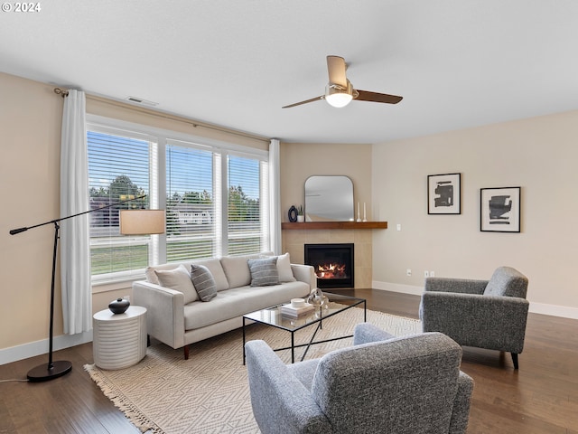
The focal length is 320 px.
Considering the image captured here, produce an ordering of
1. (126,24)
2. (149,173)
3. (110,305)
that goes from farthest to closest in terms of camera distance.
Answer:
(149,173)
(110,305)
(126,24)

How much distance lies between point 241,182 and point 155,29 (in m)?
3.11

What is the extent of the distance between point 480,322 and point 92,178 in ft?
13.8

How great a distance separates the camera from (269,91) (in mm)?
3525

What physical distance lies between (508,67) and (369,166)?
324 centimetres

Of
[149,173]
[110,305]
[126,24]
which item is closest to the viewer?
[126,24]

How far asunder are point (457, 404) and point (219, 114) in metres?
4.03

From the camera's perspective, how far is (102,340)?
9.25 ft

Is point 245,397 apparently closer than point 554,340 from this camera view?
Yes

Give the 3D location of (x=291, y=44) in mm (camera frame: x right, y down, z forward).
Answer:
(18, -1378, 2564)

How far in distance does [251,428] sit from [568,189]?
4.85m

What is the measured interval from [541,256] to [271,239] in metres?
4.00

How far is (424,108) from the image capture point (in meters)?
4.14

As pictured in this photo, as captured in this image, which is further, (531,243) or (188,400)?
(531,243)

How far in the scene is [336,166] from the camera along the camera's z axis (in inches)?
239

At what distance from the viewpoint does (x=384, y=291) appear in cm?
577

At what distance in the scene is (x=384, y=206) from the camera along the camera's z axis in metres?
6.00

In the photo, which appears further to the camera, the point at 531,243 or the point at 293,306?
the point at 531,243

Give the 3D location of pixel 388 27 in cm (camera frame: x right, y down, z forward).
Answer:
(73, -138, 234)

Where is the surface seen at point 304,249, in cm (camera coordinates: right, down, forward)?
(29, 60, 595)

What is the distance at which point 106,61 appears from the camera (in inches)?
111

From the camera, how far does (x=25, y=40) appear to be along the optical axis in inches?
97.6

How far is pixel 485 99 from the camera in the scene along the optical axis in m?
3.78
